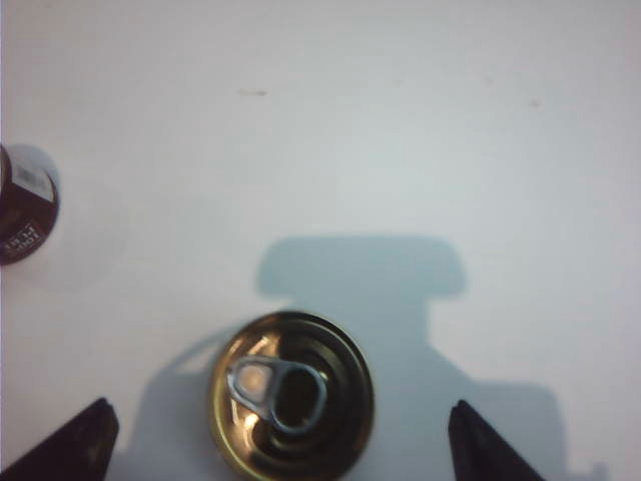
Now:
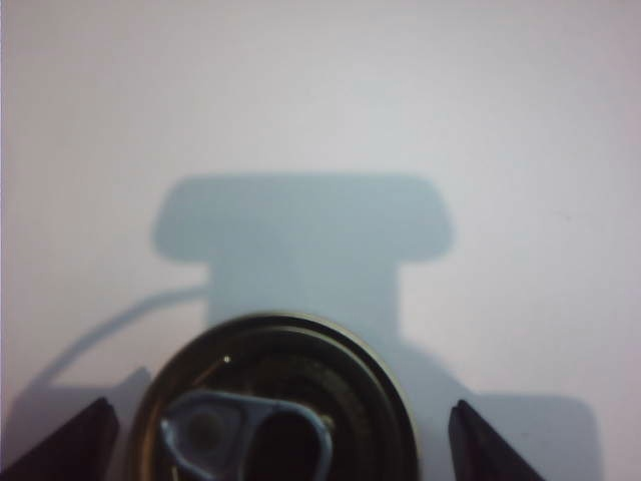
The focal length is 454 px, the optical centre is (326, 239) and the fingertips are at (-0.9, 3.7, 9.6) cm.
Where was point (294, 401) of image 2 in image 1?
[304, 363]
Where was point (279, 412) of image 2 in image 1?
[295, 368]
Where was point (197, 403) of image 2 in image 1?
[248, 362]
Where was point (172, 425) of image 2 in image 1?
[233, 374]
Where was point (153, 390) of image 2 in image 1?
[224, 352]
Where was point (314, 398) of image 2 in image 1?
[317, 363]
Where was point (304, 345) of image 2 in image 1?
[309, 330]
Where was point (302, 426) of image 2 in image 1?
[309, 378]
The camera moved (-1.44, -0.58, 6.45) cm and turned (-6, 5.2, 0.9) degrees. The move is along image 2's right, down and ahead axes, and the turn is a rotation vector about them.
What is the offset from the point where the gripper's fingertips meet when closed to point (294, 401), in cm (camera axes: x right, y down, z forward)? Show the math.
In image 1: (304, 363)
Lens distortion: small
With the camera's turn undone = (304, 363) rotated by (6, -5.2, -0.9) degrees = (265, 315)
Disparity in y = 315 − 401 = -86 px
Pixels from centre = 315 − 239 = 76 px
Depth = (focal length × move down − pixels from centre × move ahead) ÷ disparity = (454 × (-0.58) − 76 × 6.45) ÷ (-86) = (-263.32 − 490.2) ÷ (-86) = -753.52 ÷ (-86) = 8.8 cm
Right of the camera = (x − centre x) × depth ÷ focal length = (294 − 326) × 8.8 ÷ 454 = -0.6 cm
Down from the camera = (y − centre y) × depth ÷ focal length = (401 − 239) × 8.8 ÷ 454 = 3.1 cm
Offset = (right, down, depth) − fingertips = (-0.6, 3.1, 8.8) − (-0.9, 3.7, 9.6) = (0.3, -0.6, -0.8) cm
Is that point where the fingertips would close? yes
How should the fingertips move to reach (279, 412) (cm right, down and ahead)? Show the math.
In image 1: (295, 368)
Lens distortion: small
With the camera's turn undone = (295, 368) rotated by (6, -5.2, -0.9) degrees = (256, 320)
Disparity in y = 320 − 412 = -92 px
Pixels from centre = 320 − 239 = 81 px
Depth = (focal length × move down − pixels from centre × move ahead) ÷ disparity = (454 × (-0.58) − 81 × 6.45) ÷ (-92) = (-263.32 − 522.45) ÷ (-92) = -785.77 ÷ (-92) = 8.5 cm
Right of the camera = (x − centre x) × depth ÷ focal length = (279 − 326) × 8.5 ÷ 454 = -0.9 cm
Down from the camera = (y − centre y) × depth ÷ focal length = (412 − 239) × 8.5 ÷ 454 = 3.2 cm
Offset = (right, down, depth) − fingertips = (-0.9, 3.2, 8.5) − (-0.9, 3.7, 9.6) = (0.0, -0.5, -1.1) cm
Is that point where the fingertips would close? yes
